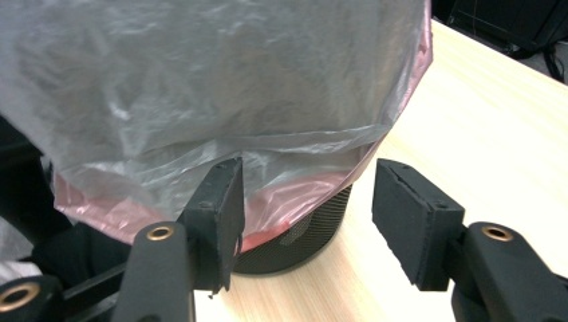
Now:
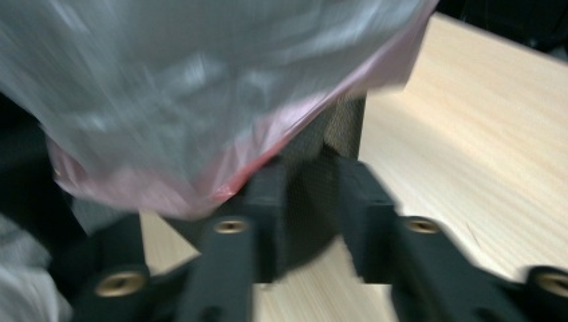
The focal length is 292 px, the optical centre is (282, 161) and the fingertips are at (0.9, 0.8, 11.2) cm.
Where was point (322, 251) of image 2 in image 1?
[318, 251]
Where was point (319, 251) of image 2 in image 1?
[315, 251]
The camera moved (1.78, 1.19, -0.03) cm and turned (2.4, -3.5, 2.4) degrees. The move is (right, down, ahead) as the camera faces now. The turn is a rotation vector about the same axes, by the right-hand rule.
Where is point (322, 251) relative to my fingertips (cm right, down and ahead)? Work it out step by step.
In image 1: (318, 251)
Lens distortion: small
Without the rotation = (318, 251) rotated by (-2.4, 3.5, -2.4) degrees = (341, 264)
Disparity in x = 341 - 322 = 19 px
Pixels from centre = 341 - 282 = 59 px
Depth = (focal length * move right - pixels from centre * move ahead) / disparity = (292 * 1.78 - 59 * (-0.03)) / 19 = (519.76 - (-1.77)) / 19 = 521.53 / 19 = 27.4 cm
Right of the camera = (x - centre x) * depth / focal length = (322 - 282) * 27.4 / 292 = 3.8 cm
Down from the camera = (y - centre y) * depth / focal length = (251 - 161) * 27.4 / 292 = 8.4 cm
Offset = (right, down, depth) - fingertips = (3.8, 8.4, 27.4) - (0.9, 0.8, 11.2) = (2.9, 7.6, 16.2) cm
Would the fingertips close on that exact spot? no
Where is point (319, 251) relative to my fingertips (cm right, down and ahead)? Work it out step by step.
In image 1: (315, 251)
Lens distortion: small
Without the rotation = (315, 251) rotated by (-2.4, 3.5, -2.4) degrees = (338, 264)
Disparity in x = 338 - 319 = 19 px
Pixels from centre = 338 - 282 = 56 px
Depth = (focal length * move right - pixels from centre * move ahead) / disparity = (292 * 1.78 - 56 * (-0.03)) / 19 = (519.76 - (-1.68)) / 19 = 521.44 / 19 = 27.4 cm
Right of the camera = (x - centre x) * depth / focal length = (319 - 282) * 27.4 / 292 = 3.5 cm
Down from the camera = (y - centre y) * depth / focal length = (251 - 161) * 27.4 / 292 = 8.4 cm
Offset = (right, down, depth) - fingertips = (3.5, 8.4, 27.4) - (0.9, 0.8, 11.2) = (2.6, 7.6, 16.2) cm
Would the fingertips close on that exact spot? no
